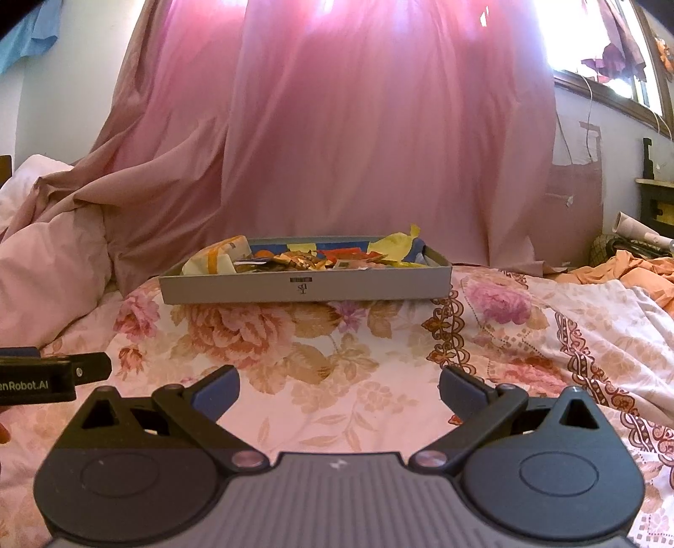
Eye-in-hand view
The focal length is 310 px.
depth from camera for the point at 458,352
No need to be exact.
Answer:
34 cm.
nearer the camera? the point at 441,404 or the point at 562,280
Answer:
The point at 441,404.
Which is nearer in depth, the point at 273,233 or the point at 78,299?
Answer:
The point at 78,299.
Tell me how far into the scene the point at 171,221 sits, measured from the camera. No need to be exact.
Answer:
51 cm.
From this vantage point, how far off is the point at 361,241? No need to be exact.
Answer:
57 cm.
